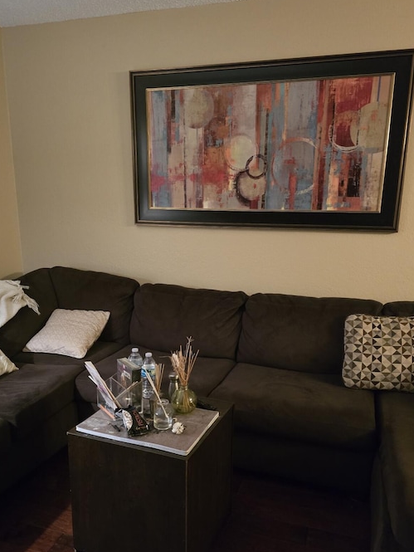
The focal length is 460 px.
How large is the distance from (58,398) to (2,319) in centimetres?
64

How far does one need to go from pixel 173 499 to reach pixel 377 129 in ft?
7.07

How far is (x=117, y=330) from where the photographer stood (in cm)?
295

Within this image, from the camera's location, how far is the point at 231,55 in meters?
2.79

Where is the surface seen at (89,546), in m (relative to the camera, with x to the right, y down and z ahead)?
(-0.45, 1.03, 1.68)

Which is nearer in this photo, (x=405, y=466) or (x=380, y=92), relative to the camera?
(x=405, y=466)

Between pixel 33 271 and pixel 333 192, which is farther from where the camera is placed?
pixel 33 271

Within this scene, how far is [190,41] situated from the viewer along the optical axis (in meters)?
2.84

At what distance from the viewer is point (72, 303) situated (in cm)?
303

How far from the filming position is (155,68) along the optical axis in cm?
293

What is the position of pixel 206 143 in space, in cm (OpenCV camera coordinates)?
(-1, -81, 288)

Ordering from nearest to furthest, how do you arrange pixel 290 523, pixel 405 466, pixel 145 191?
pixel 405 466
pixel 290 523
pixel 145 191

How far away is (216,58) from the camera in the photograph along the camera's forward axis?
282 centimetres

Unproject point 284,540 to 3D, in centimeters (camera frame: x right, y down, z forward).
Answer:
(32, 110, 185)

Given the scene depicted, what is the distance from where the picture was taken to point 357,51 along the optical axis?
257cm

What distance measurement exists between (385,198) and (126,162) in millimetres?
1636

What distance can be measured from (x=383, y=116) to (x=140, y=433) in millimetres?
2090

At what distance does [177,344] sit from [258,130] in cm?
136

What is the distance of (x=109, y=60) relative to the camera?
301 centimetres

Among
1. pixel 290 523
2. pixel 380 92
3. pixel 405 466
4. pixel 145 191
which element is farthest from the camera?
pixel 145 191

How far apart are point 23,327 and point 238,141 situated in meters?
1.73

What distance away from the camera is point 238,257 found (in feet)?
9.73
